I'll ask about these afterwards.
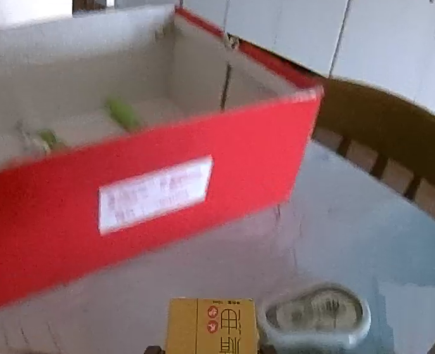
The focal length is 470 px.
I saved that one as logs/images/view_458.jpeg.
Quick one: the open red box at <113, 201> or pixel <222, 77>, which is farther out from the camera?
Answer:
pixel <222, 77>
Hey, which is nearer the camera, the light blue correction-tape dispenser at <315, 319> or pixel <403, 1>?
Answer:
the light blue correction-tape dispenser at <315, 319>
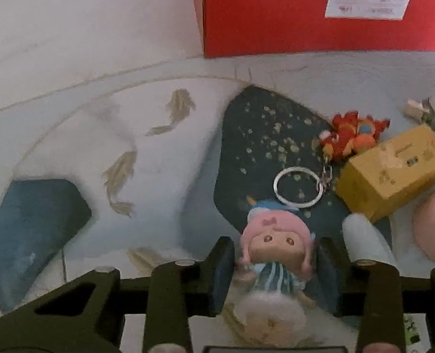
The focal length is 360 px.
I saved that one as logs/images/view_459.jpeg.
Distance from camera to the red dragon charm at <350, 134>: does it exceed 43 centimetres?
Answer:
no
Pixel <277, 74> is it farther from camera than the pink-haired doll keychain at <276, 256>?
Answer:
yes
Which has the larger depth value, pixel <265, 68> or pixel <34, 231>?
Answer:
pixel <265, 68>
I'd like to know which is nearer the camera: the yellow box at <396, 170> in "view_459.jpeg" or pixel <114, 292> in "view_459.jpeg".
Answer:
pixel <114, 292> in "view_459.jpeg"
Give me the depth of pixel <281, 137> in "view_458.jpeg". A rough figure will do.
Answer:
approximately 34 centimetres
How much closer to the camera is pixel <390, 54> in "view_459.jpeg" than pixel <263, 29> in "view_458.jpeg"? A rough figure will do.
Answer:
198 centimetres
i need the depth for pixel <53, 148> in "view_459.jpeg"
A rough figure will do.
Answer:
approximately 24 centimetres
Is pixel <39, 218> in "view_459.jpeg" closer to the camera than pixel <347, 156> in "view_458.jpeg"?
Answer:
yes
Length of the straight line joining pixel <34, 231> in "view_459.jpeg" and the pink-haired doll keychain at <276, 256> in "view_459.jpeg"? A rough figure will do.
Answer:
approximately 15 centimetres
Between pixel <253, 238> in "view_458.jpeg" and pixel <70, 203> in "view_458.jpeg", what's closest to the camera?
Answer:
pixel <70, 203> in "view_458.jpeg"
